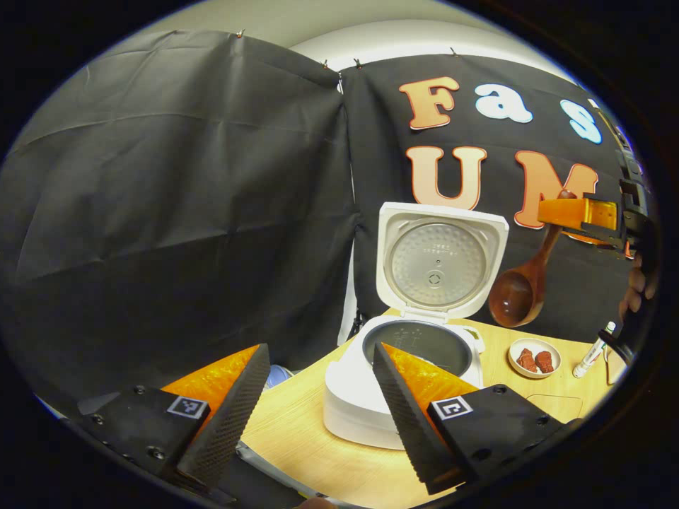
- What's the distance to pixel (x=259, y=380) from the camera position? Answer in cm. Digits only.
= 11.1
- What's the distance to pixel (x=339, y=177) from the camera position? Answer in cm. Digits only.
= 103.8
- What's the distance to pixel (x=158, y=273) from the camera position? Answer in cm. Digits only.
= 43.4
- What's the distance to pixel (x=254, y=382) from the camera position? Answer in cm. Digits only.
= 10.2
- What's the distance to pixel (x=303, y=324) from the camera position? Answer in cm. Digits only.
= 102.9
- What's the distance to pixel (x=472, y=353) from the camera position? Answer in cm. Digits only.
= 31.1
